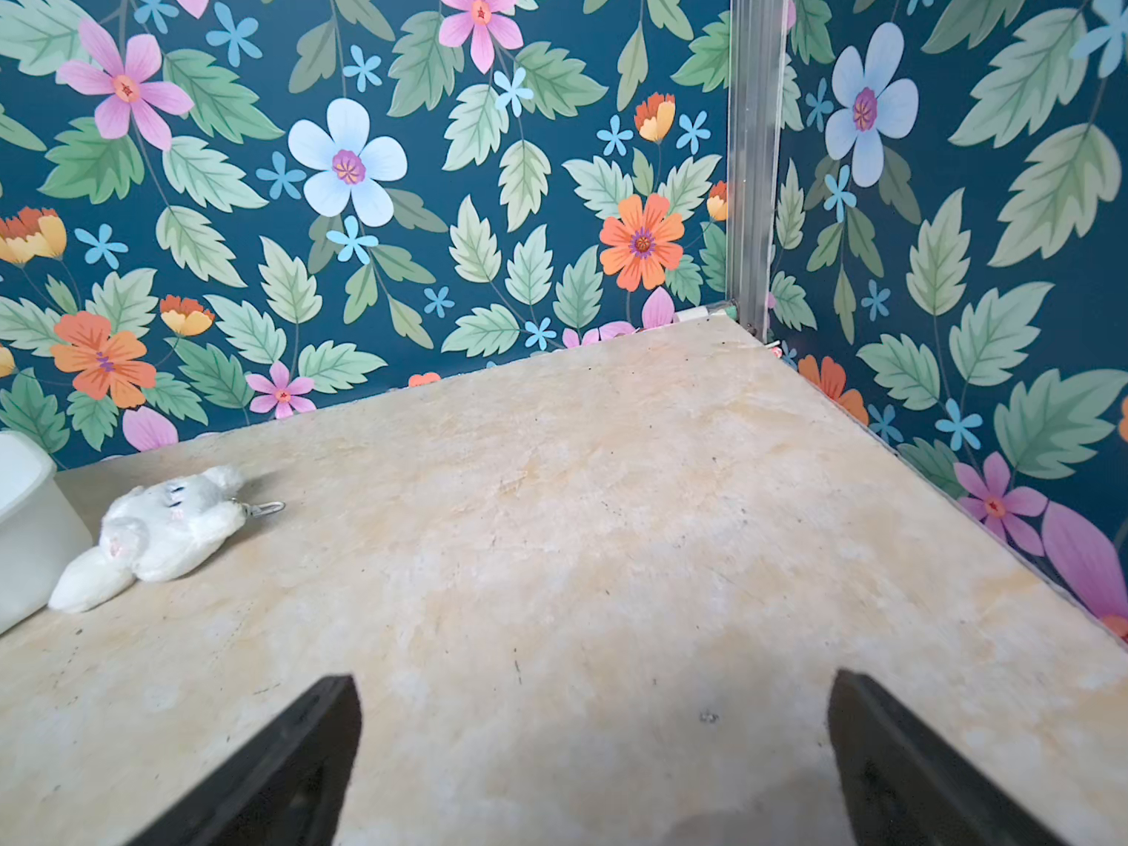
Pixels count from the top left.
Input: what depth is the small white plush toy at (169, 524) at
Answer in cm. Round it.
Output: 30 centimeters
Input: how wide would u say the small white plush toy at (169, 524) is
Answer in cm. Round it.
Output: 6 centimeters
